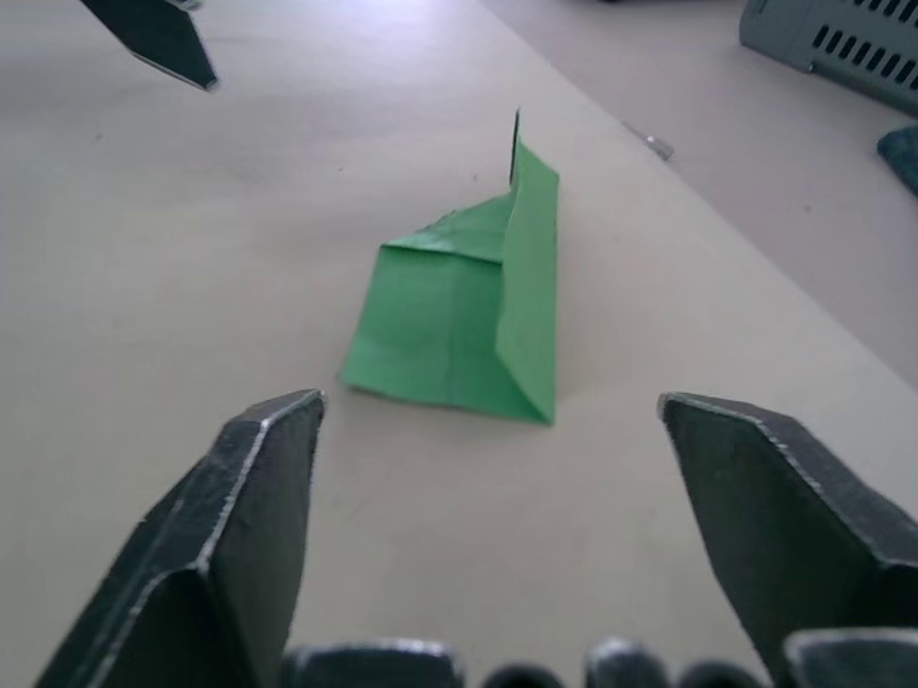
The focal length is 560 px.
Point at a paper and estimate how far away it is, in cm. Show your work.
Location: (456, 318)
Endpoints: (381, 250), (555, 278)
Apparent span = √((555 − 381)² + (278 − 250)²) = 176 px
Real span ≈ 7.0 cm
Depth = focal length × real span / apparent span = 560 × 7.0 / 176 = 22.3 cm
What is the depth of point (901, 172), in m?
0.334
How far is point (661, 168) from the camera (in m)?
0.306
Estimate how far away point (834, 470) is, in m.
0.067
